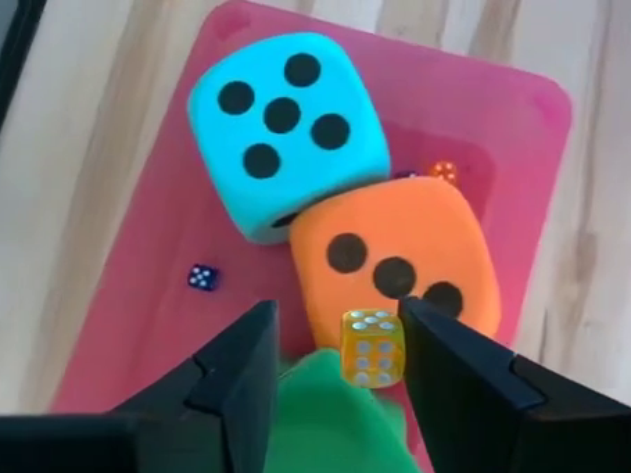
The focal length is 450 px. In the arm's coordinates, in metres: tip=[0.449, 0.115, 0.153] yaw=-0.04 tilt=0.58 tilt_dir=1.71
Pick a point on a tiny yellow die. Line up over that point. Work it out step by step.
Tiny yellow die: at (373, 346)
Going straight down, the gripper lands at: (346, 325)
Error right in the image: about 0.006 m
Error up in the image: about -0.005 m
Image right, in the arm's axes = (cos(yaw), sin(yaw)) = (cos(-0.04), sin(-0.04)) = (0.999, -0.040)
Image up, in the arm's axes = (-sin(yaw), cos(yaw)) = (0.040, 0.999)
Move = error right * image right + error up * image up = 0.006 * (0.999, -0.040) + (-0.005) * (0.040, 0.999) = (0.006, -0.005) m
New position = tip + move = (0.449, 0.115) + (0.006, -0.005) = (0.455, 0.110) m
Length of the move = sqrt(0.006^2 + (-0.005)^2) = 0.008 m
Already lined up (within 0.02 m)? 0.008 < 0.02, so yes
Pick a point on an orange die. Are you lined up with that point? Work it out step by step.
Orange die: at (397, 271)
Going straight down, the gripper lands at: (346, 325)
Error right in the image: about 0.019 m
Error up in the image: about 0.026 m
Image right, in the arm's axes = (cos(yaw), sin(yaw)) = (cos(-0.04), sin(-0.04)) = (0.999, -0.040)
Image up, in the arm's axes = (-sin(yaw), cos(yaw)) = (0.040, 0.999)
Move = error right * image right + error up * image up = 0.019 * (0.999, -0.040) + 0.026 * (0.040, 0.999) = (0.020, 0.025) m
New position = tip + move = (0.449, 0.115) + (0.020, 0.025) = (0.469, 0.140) m
Length of the move = sqrt(0.020^2 + 0.025^2) = 0.032 m
Lined up (within 0.02 m)? 0.032 >= 0.02, so no
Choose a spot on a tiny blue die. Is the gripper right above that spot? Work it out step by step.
Tiny blue die: at (199, 278)
Going straight down, the gripper lands at: (346, 325)
Error right in the image: about -0.090 m
Error up in the image: about 0.034 m
Image right, in the arm's axes = (cos(yaw), sin(yaw)) = (cos(-0.04), sin(-0.04)) = (0.999, -0.040)
Image up, in the arm's axes = (-sin(yaw), cos(yaw)) = (0.040, 0.999)
Move = error right * image right + error up * image up = -0.090 * (0.999, -0.040) + 0.034 * (0.040, 0.999) = (-0.089, 0.038) m
New position = tip + move = (0.449, 0.115) + (-0.089, 0.038) = (0.360, 0.153) m
Length of the move = sqrt((-0.089)^2 + 0.038^2) = 0.097 m
Lined up (within 0.02 m)? 0.097 >= 0.02, so no
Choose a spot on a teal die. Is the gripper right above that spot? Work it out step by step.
Teal die: at (279, 132)
Going straight down, the gripper lands at: (346, 325)
Error right in the image: about -0.030 m
Error up in the image: about 0.088 m
Image right, in the arm's axes = (cos(yaw), sin(yaw)) = (cos(-0.04), sin(-0.04)) = (0.999, -0.040)
Image up, in the arm's axes = (-sin(yaw), cos(yaw)) = (0.040, 0.999)
Move = error right * image right + error up * image up = -0.030 * (0.999, -0.040) + 0.088 * (0.040, 0.999) = (-0.026, 0.089) m
New position = tip + move = (0.449, 0.115) + (-0.026, 0.089) = (0.423, 0.204) m
Length of the move = sqrt((-0.026)^2 + 0.089^2) = 0.093 m
Lined up (within 0.02 m)? 0.093 >= 0.02, so no
